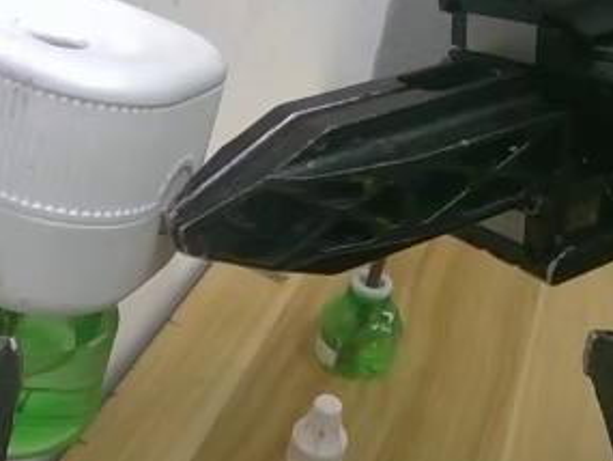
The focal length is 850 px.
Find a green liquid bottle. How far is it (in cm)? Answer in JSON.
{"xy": [20, 362], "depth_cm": 10.1}
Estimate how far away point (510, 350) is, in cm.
46.9
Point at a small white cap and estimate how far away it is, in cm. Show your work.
Position in the image: (319, 436)
Endpoints: (291, 431), (348, 443)
Apparent size = sqrt((348 - 291)^2 + (443 - 431)^2) = 58 px
True size ≈ 2.6 cm
Distance from the camera = focal length * true size / apparent size = 850 * 2.6 / 58 = 38.1 cm
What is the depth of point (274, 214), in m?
0.13
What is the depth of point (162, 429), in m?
0.40
